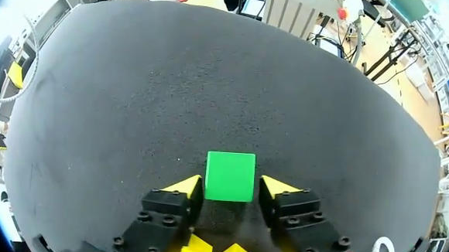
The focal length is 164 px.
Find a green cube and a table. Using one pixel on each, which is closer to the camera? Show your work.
Green cube: at (231, 176), depth: about 9.5 cm
Table: at (208, 82), depth: about 15.1 cm
Compare the depths: 9.5 < 15.1
Closer to the camera: green cube
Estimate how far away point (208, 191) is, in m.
0.09
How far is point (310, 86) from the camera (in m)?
0.15
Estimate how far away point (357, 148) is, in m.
0.13
